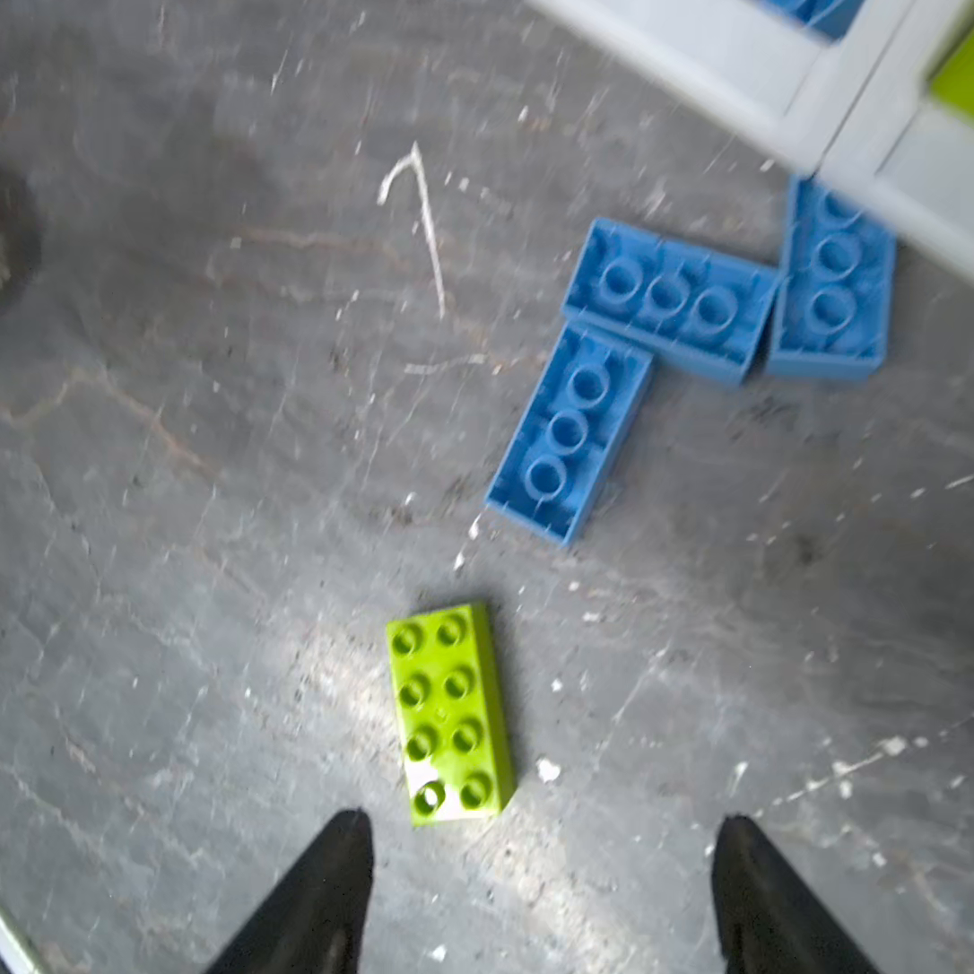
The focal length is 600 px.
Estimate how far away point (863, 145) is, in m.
0.172
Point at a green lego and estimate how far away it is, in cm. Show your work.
Position in the image: (440, 644)
Endpoints: (400, 722), (502, 707)
Apparent span = sqrt((502 - 400)^2 + (722 - 707)^2) = 103 px
True span ≈ 3.4 cm
Depth = focal length * true span / apparent span = 600 * 3.4 / 103 = 19.8 cm
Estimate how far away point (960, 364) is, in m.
0.197
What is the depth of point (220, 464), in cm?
24.9
